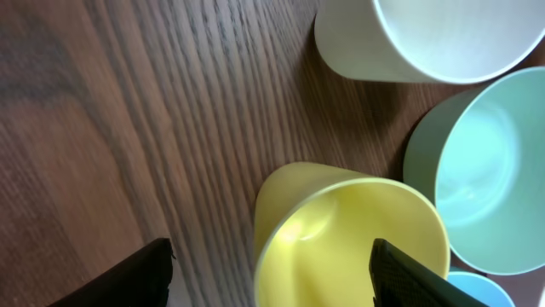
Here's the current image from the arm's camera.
(1) Checking alignment with the light blue bowl at pixel (473, 284): does the arm go left or right?
Solution: right
(2) Forward distance along the tool axis, fingertips to the light blue bowl at pixel (473, 284), in cm?
Solution: 4.9
(3) As viewed from the wrist camera, by how much is the light blue bowl at pixel (473, 284) above or below the gripper's line, in cm? Positive means down.
Solution: 7.8
